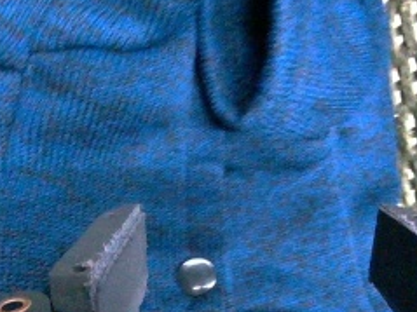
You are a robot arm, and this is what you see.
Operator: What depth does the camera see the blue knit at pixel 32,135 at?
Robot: approx. 10.9 centimeters
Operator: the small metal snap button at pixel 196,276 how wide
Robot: approx. 1.2 centimeters
